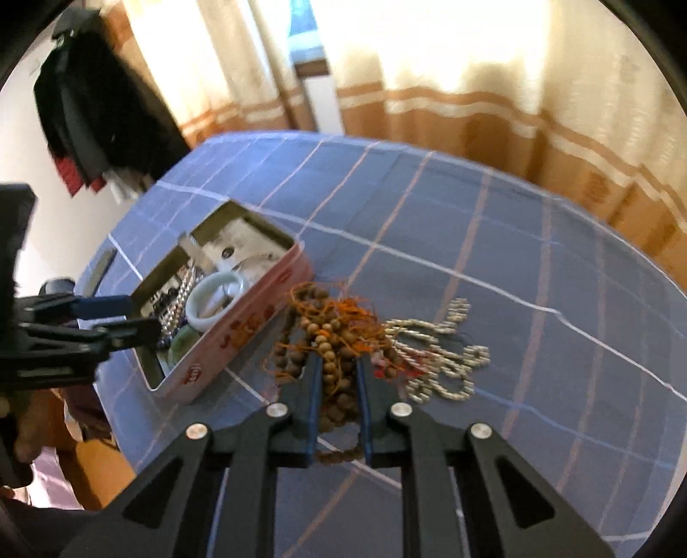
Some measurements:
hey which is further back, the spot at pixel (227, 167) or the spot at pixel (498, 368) the spot at pixel (227, 167)
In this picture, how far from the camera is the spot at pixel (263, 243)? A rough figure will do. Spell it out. thirty centimetres
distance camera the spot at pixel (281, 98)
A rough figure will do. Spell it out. seventy centimetres
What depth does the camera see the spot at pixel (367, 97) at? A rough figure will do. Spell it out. sixty centimetres
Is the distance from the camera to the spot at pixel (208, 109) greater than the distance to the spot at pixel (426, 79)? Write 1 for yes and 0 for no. 1
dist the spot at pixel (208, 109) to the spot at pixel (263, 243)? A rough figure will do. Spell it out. one hundred six centimetres
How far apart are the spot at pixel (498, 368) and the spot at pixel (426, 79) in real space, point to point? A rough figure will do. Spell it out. sixty-five centimetres
